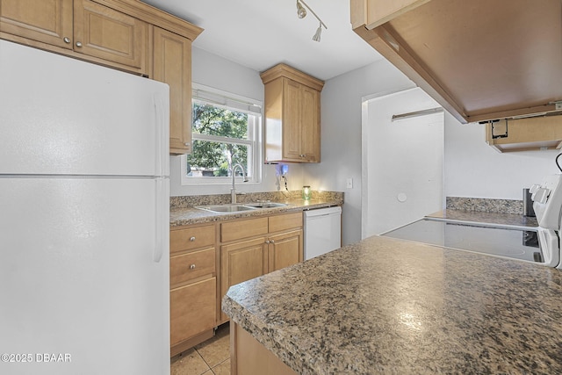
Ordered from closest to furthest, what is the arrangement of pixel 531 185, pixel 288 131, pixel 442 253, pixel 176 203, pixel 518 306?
pixel 518 306 → pixel 442 253 → pixel 531 185 → pixel 176 203 → pixel 288 131

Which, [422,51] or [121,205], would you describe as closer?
[422,51]

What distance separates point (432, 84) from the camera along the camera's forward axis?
0.67 metres

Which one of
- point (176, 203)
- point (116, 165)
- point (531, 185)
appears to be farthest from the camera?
point (176, 203)

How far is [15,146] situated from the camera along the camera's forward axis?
2.99 ft

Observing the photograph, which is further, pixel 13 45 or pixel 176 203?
pixel 176 203

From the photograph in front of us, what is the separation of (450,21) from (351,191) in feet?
8.38

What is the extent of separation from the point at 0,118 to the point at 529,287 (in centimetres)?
175

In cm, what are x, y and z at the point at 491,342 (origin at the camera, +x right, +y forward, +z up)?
(33, 38, -25)

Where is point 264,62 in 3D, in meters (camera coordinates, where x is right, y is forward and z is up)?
(-0.18, 2.65, 1.39)

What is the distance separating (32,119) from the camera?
94 cm

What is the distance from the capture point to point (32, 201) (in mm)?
938

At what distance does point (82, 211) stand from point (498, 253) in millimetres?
1653

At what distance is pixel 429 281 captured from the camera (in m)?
0.60

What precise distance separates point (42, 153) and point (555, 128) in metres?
2.33

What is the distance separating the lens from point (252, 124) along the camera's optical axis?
288 centimetres

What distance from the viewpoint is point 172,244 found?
1.58 meters

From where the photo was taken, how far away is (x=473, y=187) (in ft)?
5.83

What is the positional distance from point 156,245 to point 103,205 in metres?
0.32

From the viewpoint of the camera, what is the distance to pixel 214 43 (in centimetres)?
229

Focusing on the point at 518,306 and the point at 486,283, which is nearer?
the point at 518,306

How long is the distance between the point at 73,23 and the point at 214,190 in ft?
5.16

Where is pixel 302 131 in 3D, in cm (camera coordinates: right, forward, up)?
(27, 294, 70)
